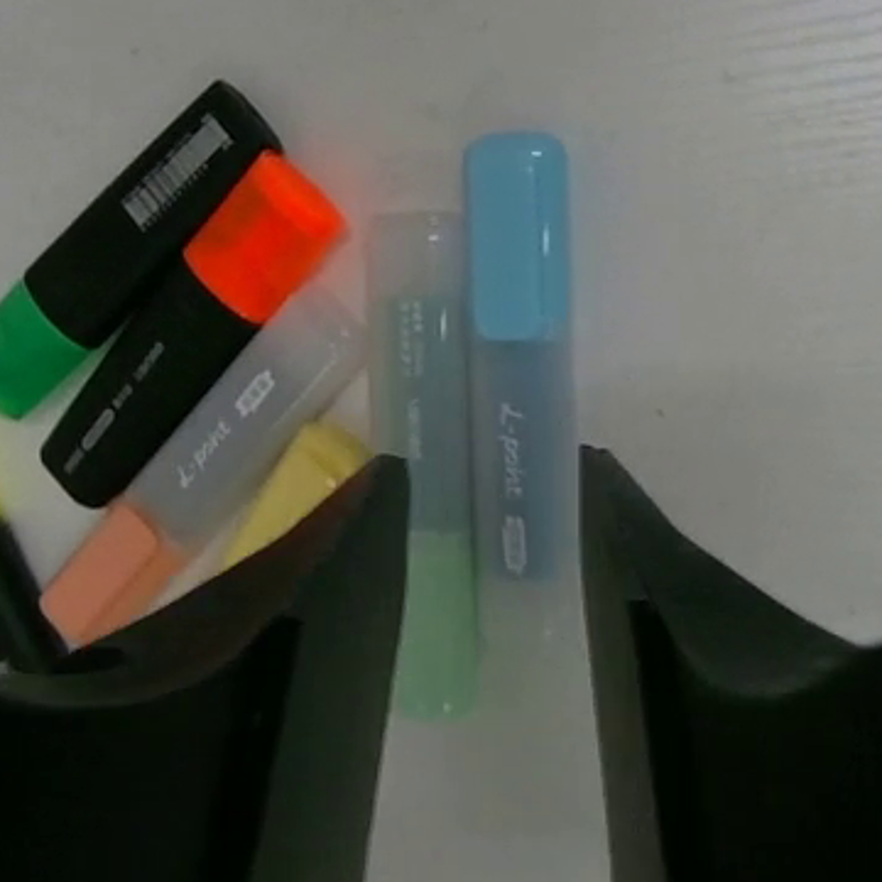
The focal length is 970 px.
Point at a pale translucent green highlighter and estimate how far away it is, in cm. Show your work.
Pixel: (415, 248)
Opposite edges: (414, 213), (432, 718)
Apparent span = √((432 − 414)² + (718 − 213)²) = 505 px
Physical span ≈ 11.7 cm
Distance = focal length × physical span ÷ apparent span = 970 × 11.7 ÷ 505 = 22.5 cm
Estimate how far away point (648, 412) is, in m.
0.218
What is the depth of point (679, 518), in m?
0.218
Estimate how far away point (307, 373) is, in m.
0.234
